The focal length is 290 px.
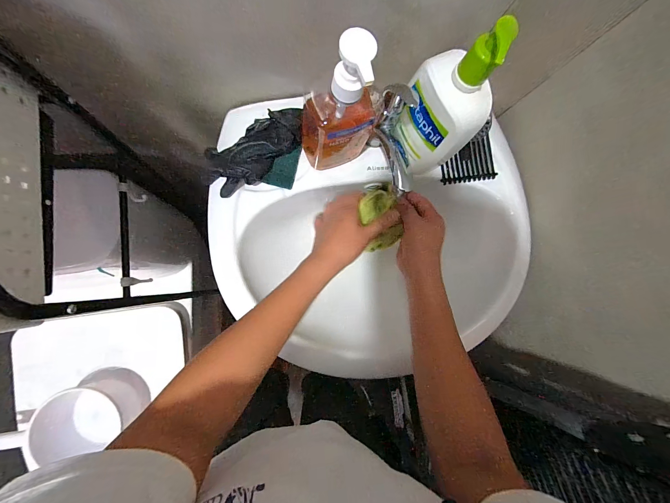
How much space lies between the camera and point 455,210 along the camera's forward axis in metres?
0.48

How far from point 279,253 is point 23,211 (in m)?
0.28

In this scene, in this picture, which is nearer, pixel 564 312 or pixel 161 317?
pixel 564 312

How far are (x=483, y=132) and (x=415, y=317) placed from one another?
1.010 ft

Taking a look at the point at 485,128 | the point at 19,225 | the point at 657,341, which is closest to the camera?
the point at 19,225

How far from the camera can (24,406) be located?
652mm

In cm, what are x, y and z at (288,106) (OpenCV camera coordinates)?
(-6.1, -19.2, 37.9)

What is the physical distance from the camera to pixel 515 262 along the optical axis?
1.449 feet

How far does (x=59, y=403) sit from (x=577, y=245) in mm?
1022

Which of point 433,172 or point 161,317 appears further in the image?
point 161,317

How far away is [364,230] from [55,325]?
0.79 meters

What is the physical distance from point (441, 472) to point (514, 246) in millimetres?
322

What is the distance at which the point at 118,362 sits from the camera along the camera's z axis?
2.277ft

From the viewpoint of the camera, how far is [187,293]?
768 mm

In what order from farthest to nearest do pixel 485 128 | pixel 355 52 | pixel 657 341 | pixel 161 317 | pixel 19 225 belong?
pixel 161 317 → pixel 485 128 → pixel 657 341 → pixel 19 225 → pixel 355 52

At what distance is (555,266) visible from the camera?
17.38 inches

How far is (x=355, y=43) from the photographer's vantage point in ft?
0.74

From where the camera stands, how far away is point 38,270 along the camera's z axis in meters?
0.28

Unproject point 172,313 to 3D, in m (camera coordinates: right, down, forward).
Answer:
(-0.401, 0.153, 0.707)

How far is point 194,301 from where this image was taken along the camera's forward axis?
0.78 m

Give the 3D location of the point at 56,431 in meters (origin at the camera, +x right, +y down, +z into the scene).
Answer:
(-0.599, 0.388, 0.616)

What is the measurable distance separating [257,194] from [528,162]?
1.382 feet

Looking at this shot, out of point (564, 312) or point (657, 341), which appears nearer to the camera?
point (657, 341)
